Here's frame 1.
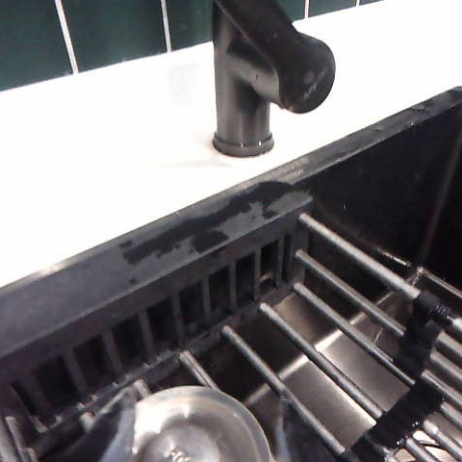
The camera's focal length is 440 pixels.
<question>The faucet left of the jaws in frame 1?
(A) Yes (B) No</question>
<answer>B</answer>
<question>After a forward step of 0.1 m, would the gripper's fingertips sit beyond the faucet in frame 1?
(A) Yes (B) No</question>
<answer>B</answer>
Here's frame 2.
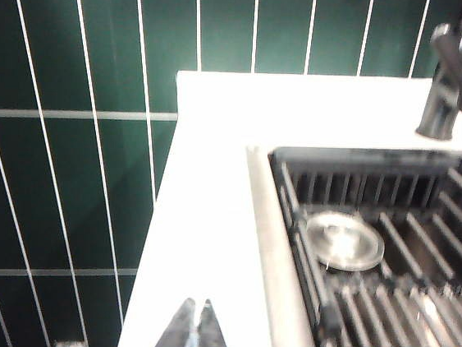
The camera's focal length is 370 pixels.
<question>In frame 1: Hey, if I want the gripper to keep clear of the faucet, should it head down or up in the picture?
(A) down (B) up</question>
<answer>A</answer>
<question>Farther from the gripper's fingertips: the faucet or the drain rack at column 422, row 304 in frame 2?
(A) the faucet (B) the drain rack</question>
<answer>A</answer>
